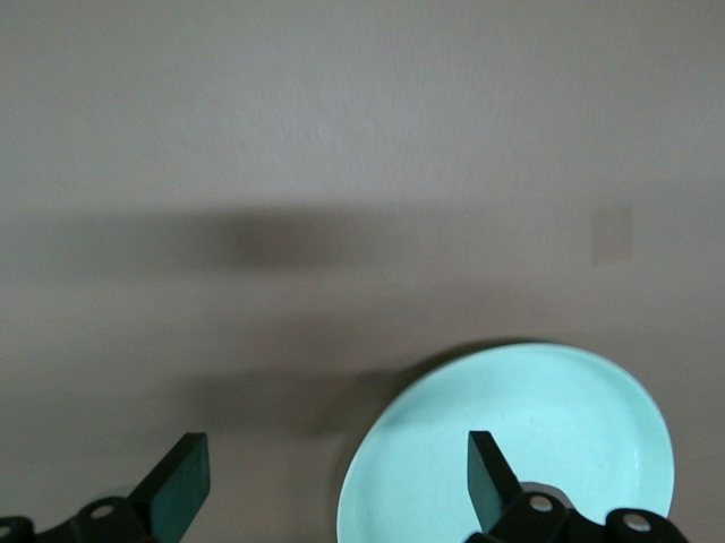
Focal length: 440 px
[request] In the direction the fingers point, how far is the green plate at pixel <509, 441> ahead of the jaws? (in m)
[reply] 0.076
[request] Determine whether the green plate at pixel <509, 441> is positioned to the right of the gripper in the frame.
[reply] yes
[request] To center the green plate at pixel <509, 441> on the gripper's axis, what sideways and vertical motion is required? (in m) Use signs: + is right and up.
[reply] [0.090, -0.037]
